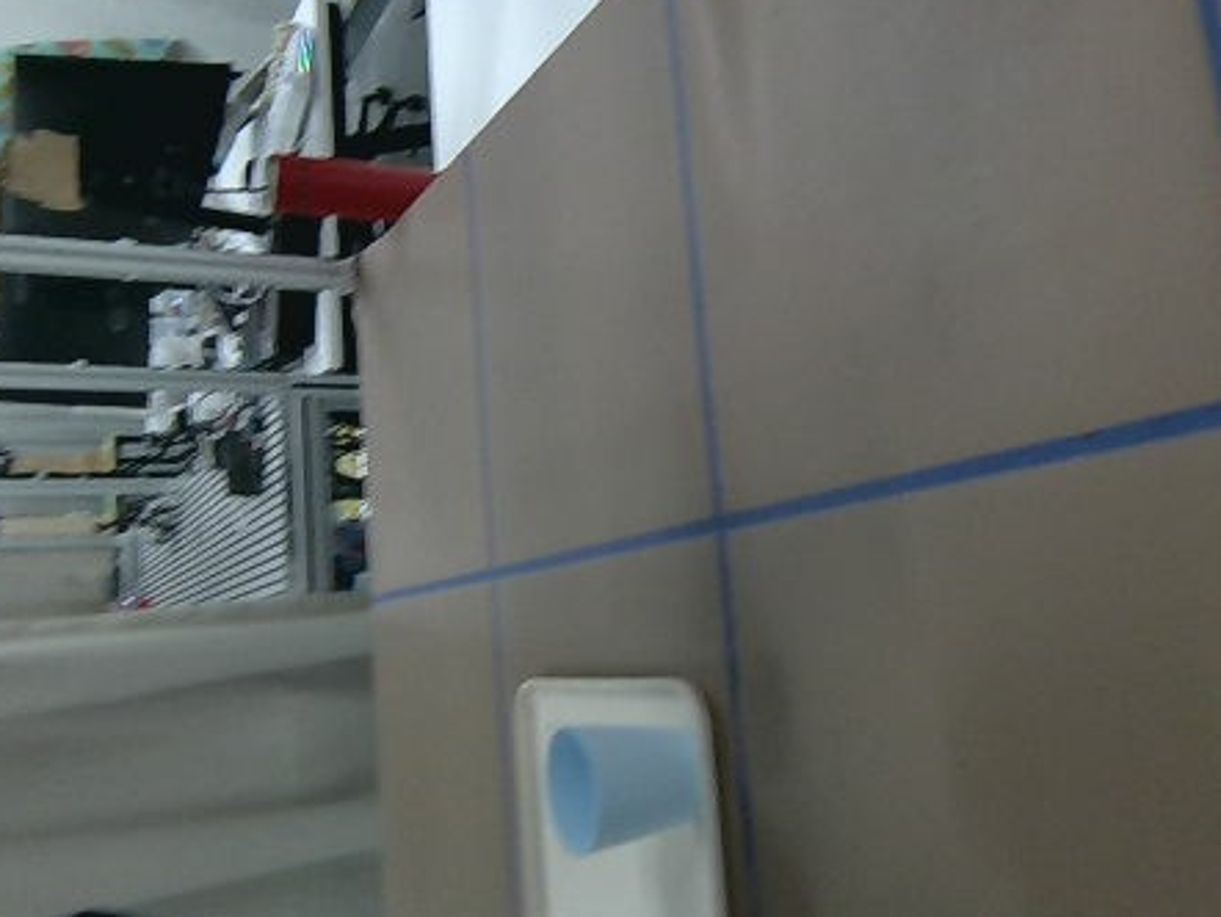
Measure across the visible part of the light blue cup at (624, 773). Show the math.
True size ≈ 6.8 cm
Edge pixels: (624, 727), (624, 841)
Size in the image = 841 - 727 = 114 px
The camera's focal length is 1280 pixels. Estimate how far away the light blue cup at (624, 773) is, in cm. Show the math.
Depth = focal length × true size / size in the image = 1280 × 6.8 / 114 = 76.4 cm
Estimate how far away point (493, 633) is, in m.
1.18
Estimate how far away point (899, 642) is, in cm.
64.6
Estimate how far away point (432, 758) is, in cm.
134.1
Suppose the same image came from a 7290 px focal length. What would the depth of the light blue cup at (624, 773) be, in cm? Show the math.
Depth = focal length × true size / size in the image = 7290 × 6.8 / 114 = 434.8 cm
